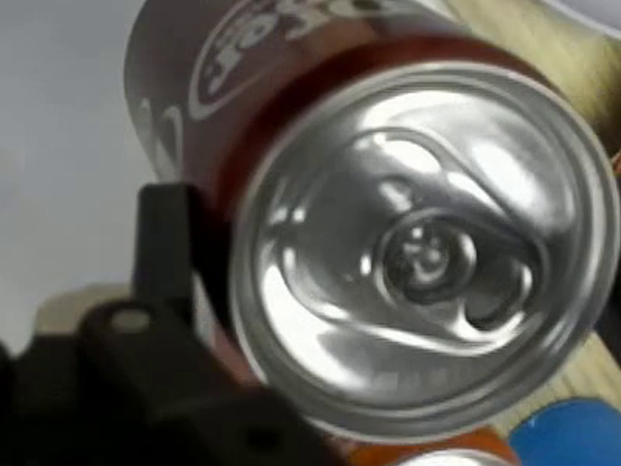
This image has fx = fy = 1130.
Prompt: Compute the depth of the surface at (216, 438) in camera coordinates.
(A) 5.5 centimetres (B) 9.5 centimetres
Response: (B) 9.5 centimetres

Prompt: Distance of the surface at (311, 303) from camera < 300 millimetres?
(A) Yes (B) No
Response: (A) Yes

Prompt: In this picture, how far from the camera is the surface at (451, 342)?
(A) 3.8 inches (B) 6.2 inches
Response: (B) 6.2 inches

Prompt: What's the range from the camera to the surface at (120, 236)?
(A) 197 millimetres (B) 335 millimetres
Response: (B) 335 millimetres

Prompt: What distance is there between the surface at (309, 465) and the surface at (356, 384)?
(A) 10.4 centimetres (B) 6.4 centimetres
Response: (B) 6.4 centimetres

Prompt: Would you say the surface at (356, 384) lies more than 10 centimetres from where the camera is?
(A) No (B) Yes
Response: (B) Yes

